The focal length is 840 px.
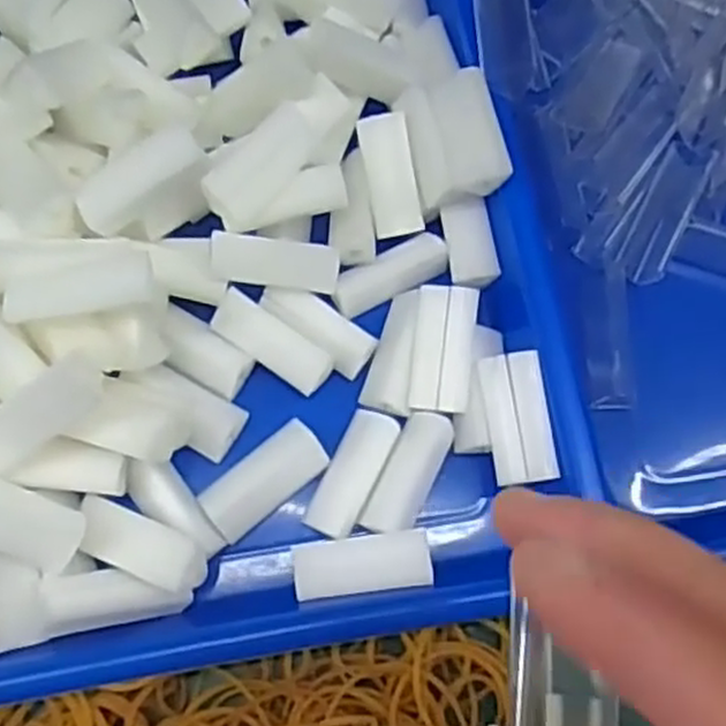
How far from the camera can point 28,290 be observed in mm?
272

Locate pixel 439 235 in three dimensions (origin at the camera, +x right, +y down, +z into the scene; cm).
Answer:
(2.9, -4.9, 32.2)

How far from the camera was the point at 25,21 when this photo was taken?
31.6 centimetres

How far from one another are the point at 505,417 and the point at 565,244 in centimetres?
7.8

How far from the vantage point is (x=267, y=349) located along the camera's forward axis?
0.308 metres

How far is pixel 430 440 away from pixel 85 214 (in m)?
0.140

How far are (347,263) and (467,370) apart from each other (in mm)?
61

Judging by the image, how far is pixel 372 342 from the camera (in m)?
0.314

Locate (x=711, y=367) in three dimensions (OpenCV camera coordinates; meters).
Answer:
(0.136, 0.002, 0.329)

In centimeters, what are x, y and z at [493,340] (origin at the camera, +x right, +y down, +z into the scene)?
(4.9, -0.8, 31.4)

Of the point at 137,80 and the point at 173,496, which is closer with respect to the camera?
the point at 173,496

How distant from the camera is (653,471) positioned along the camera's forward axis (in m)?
0.309

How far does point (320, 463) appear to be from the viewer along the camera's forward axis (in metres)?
0.299

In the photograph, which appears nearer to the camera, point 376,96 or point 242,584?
point 242,584

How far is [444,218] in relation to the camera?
1.048 feet

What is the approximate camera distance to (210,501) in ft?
0.971

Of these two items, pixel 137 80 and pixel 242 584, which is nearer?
pixel 242 584

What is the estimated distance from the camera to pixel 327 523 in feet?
0.958

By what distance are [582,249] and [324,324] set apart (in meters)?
0.105

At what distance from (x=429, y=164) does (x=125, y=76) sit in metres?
0.120

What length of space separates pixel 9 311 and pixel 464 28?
0.662 ft
